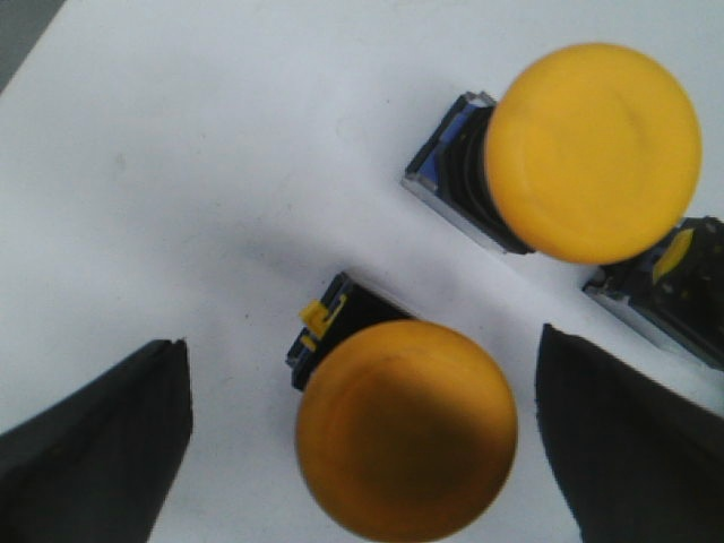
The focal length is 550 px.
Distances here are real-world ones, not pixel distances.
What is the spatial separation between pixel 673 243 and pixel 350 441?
0.331 ft

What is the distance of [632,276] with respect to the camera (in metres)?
0.152

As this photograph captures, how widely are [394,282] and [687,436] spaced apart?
0.336 ft

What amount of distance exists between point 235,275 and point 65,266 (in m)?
0.047

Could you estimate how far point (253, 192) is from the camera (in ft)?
0.534

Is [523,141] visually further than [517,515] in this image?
No

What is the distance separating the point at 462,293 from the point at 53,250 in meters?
0.119

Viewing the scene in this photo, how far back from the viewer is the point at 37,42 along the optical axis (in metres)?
0.154

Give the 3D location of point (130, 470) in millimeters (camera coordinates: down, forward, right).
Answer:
(35, 87, -36)

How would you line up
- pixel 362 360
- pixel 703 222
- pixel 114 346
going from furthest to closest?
pixel 114 346 → pixel 703 222 → pixel 362 360

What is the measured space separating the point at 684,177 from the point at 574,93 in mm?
25

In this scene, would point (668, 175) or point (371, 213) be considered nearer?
point (668, 175)

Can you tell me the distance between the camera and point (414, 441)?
0.093 m

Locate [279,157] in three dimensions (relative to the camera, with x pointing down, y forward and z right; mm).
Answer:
(-26, 163, -24)

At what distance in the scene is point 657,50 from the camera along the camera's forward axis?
0.175 metres

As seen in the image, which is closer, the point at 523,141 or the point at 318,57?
the point at 523,141

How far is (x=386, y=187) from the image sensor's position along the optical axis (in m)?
0.167

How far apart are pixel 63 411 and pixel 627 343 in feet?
0.531

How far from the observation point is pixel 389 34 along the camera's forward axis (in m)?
0.165

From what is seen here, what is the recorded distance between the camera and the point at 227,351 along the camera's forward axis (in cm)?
16.4

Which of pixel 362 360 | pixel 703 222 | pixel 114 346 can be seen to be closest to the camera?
pixel 362 360

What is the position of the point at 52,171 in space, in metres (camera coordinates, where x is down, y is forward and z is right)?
(-0.021, 0.156, -0.087)

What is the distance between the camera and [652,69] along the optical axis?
0.317ft
